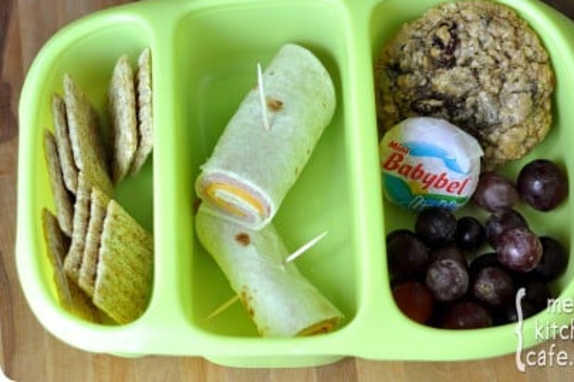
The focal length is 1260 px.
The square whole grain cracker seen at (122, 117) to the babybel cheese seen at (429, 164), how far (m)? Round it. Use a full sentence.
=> distance from the square whole grain cracker seen at (122, 117) to the babybel cheese seen at (429, 164) is roughly 0.13 metres
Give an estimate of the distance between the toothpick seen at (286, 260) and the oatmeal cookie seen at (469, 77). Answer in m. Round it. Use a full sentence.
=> The real-world distance between the toothpick seen at (286, 260) and the oatmeal cookie seen at (469, 77) is approximately 0.11 metres.
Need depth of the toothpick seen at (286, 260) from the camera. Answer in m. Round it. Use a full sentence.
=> The z-distance from the camera to the toothpick seen at (286, 260) is 0.52 metres.
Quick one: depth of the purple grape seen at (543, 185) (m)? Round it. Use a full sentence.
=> The purple grape seen at (543, 185) has a depth from the camera of 0.52 metres.
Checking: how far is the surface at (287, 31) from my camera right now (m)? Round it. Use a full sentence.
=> The depth of the surface at (287, 31) is 0.55 metres.
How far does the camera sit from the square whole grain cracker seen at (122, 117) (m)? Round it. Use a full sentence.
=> The range from the camera to the square whole grain cracker seen at (122, 117) is 0.52 metres.
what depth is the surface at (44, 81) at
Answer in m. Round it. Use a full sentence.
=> Seen from the camera, the surface at (44, 81) lies at a depth of 0.52 metres.
